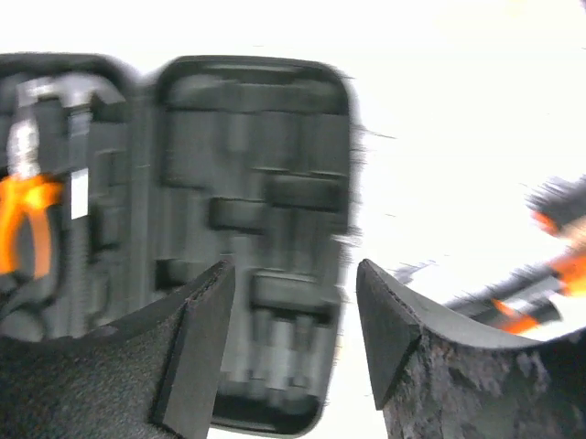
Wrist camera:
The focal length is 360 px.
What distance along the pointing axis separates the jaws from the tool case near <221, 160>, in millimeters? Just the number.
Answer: 113
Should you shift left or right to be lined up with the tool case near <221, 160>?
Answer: left
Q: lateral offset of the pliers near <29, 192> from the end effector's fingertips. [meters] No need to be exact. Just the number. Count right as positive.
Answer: -0.20
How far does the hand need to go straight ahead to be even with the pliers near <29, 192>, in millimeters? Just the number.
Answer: 109
